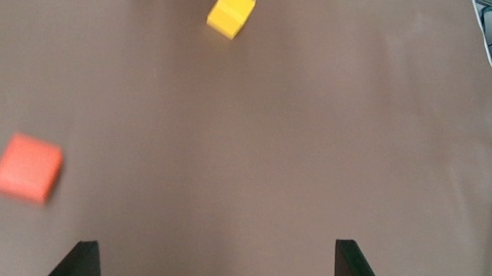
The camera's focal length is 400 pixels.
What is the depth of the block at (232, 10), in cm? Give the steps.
Real size ≈ 5.0 cm
Edge pixels: (218, 1), (246, 20)
Apparent size = √((246 − 218)² + (20 − 1)²) = 34 px
Depth = focal length × real size ÷ apparent size = 400 × 5.0 ÷ 34 = 58.8 cm
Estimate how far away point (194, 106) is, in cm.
56.5
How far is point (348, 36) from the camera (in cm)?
75.9
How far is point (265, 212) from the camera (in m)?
0.546
